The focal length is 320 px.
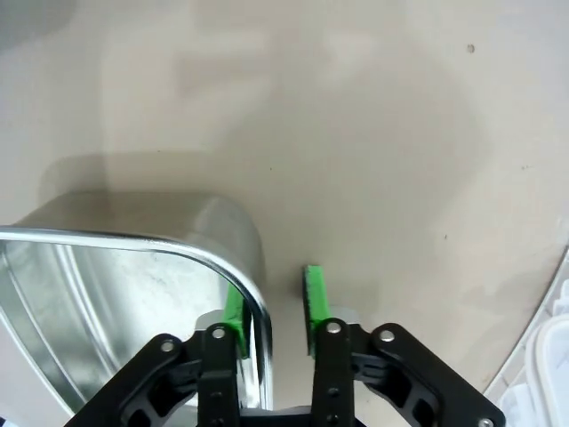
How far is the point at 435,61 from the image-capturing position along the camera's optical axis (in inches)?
4.07

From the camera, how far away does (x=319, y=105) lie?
0.367ft

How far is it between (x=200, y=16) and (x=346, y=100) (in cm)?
6.2

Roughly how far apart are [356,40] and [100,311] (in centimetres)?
18.6

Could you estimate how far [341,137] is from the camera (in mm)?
116

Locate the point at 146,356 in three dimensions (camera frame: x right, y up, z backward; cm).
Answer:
(-4.5, -4.3, -8.9)

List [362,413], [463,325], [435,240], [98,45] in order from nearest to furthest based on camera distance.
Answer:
1. [98,45]
2. [435,240]
3. [463,325]
4. [362,413]

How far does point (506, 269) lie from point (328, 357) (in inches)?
4.50

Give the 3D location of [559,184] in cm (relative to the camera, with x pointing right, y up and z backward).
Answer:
(13.7, 1.7, -12.1)

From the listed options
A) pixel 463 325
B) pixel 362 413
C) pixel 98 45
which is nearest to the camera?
pixel 98 45

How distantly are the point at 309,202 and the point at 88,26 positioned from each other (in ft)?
0.390

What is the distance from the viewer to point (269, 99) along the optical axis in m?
0.111

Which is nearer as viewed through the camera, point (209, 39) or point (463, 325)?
point (209, 39)

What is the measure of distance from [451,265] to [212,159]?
0.117 meters

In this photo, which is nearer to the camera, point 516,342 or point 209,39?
point 209,39

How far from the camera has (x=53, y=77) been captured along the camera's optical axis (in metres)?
0.105

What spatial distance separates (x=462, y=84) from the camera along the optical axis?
0.106 meters

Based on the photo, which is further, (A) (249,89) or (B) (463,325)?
(B) (463,325)

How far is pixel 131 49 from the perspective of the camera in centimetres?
10.2

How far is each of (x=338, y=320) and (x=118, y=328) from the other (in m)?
0.134

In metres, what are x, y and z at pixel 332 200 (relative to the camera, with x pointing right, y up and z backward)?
(0.017, 0.007, -0.127)

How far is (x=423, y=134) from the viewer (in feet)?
0.378

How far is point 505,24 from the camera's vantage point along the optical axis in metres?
0.094
